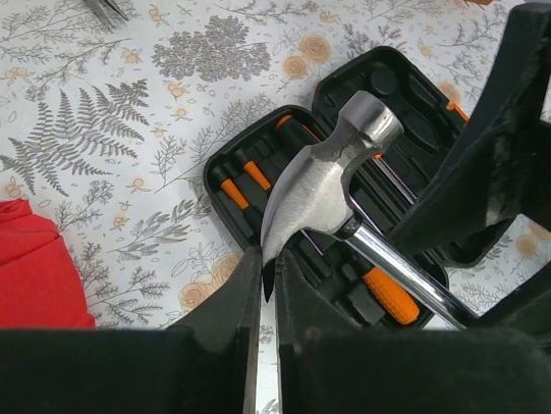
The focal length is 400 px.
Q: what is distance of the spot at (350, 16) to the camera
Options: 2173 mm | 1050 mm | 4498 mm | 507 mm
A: 507 mm
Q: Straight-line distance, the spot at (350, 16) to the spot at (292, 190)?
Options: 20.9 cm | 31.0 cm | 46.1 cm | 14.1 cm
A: 46.1 cm
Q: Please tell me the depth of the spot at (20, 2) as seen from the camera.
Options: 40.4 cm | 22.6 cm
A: 40.4 cm
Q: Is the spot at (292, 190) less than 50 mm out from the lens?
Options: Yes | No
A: No
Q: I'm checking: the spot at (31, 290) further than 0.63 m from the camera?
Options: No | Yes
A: No
